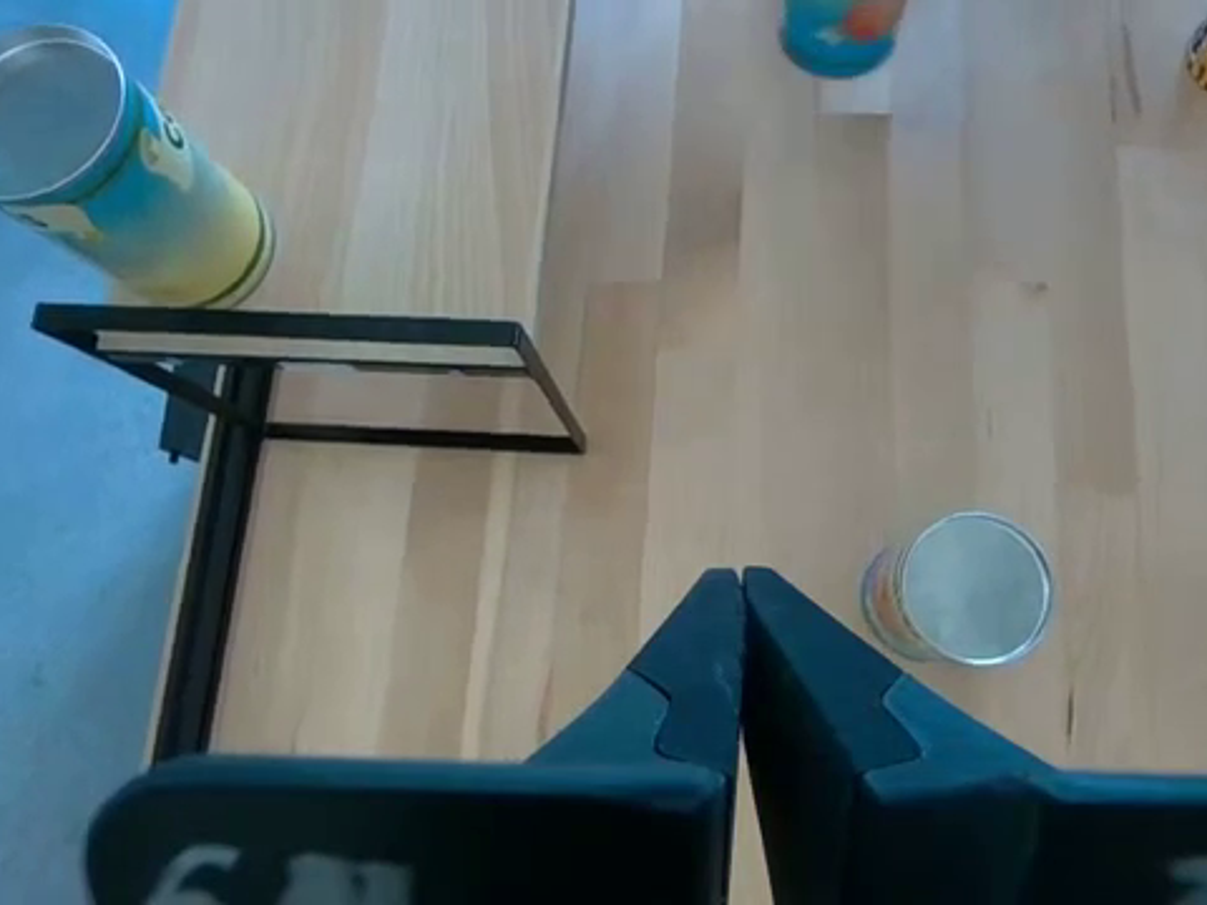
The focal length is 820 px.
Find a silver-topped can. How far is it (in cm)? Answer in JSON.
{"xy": [56, 139], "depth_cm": 27.5}
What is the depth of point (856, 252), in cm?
50.8
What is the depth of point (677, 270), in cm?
51.2
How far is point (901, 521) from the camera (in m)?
0.47
